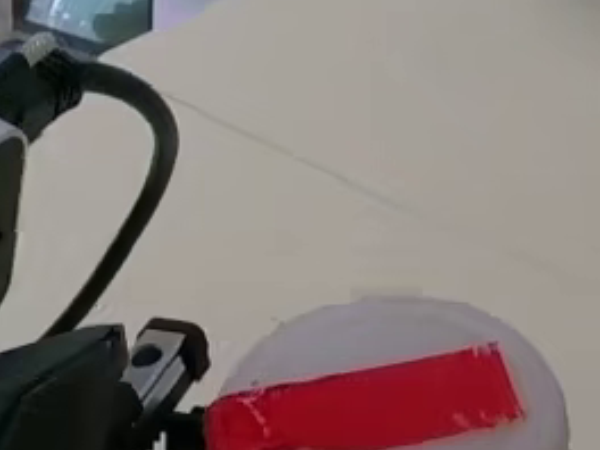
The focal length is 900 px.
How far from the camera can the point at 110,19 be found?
0.985 m

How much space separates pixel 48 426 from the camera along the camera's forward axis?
0.078m

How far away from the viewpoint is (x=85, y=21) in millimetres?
1002

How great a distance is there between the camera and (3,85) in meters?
0.138

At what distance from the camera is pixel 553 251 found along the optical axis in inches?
15.07

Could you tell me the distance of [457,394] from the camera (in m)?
0.100

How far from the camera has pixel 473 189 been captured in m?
0.436

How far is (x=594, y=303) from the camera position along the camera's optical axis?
0.348 meters

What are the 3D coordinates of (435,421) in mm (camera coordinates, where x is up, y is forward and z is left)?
(-22, 98, -15)

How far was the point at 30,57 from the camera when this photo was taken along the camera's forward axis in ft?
0.472

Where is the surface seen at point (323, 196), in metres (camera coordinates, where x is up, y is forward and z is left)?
(0.014, 0.460, -0.012)

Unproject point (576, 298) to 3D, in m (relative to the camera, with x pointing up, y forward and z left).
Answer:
(-0.030, 0.353, -0.110)
